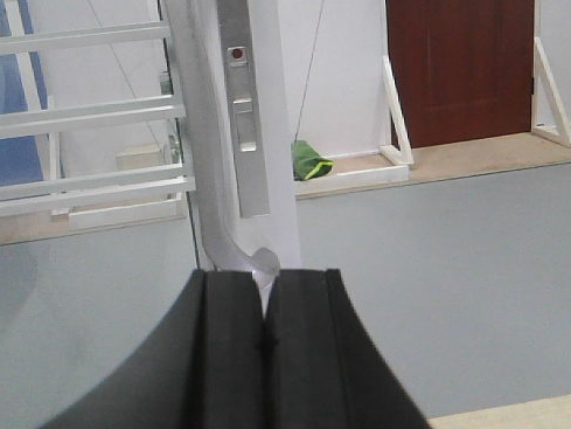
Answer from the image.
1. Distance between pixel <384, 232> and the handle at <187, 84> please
about 2.06 metres
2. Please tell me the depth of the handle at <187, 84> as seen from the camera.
about 0.43 metres
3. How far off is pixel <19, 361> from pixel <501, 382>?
about 1.38 metres
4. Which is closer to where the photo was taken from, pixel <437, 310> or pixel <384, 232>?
pixel <437, 310>
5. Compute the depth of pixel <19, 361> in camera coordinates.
about 1.82 metres
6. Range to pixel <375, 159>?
about 3.32 metres
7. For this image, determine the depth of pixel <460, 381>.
about 1.53 metres
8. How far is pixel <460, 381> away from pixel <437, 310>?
about 0.34 metres
